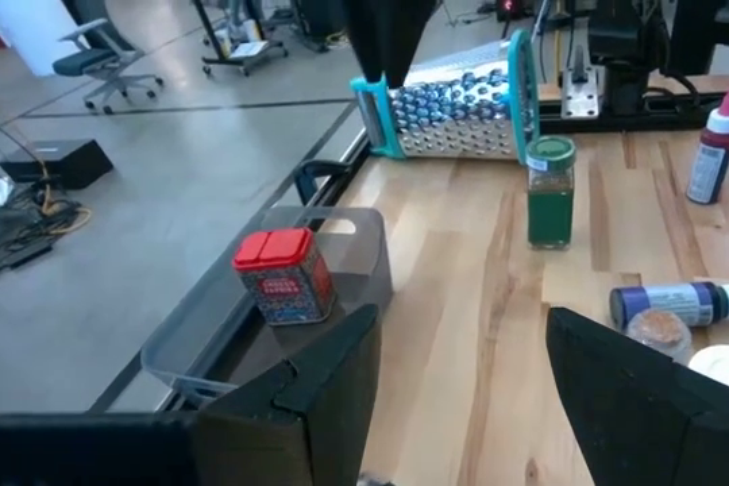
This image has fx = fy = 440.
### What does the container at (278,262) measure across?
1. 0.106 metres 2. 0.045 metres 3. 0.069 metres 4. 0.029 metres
3

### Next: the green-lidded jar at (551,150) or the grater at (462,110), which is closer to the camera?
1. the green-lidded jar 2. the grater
1

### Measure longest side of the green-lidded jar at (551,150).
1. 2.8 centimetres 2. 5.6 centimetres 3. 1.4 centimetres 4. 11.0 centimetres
4

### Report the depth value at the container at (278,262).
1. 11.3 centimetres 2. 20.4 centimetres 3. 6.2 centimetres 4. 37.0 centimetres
4

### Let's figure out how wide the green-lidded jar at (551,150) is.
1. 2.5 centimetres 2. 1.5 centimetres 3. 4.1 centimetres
3

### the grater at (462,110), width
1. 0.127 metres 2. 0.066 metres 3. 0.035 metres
1

